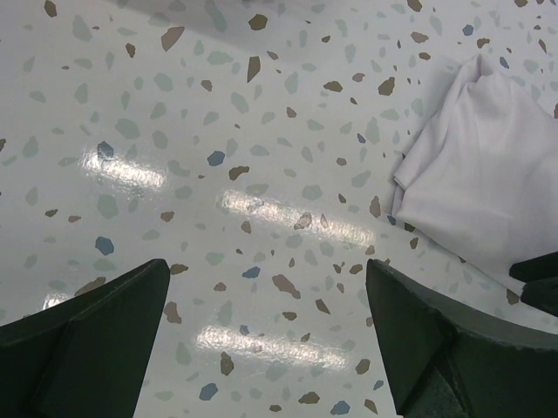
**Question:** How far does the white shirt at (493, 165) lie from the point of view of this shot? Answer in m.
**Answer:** 0.367 m.

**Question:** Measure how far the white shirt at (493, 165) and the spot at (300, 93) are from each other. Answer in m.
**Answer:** 0.227 m.

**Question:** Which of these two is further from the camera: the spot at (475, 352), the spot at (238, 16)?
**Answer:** The spot at (238, 16).

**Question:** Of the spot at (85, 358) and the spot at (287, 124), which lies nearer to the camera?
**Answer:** The spot at (85, 358).

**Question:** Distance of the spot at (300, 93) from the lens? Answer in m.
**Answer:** 0.318 m.

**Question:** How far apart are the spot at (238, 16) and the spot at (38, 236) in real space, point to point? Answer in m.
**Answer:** 0.250 m.

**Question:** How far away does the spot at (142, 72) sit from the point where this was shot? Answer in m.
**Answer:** 0.284 m.

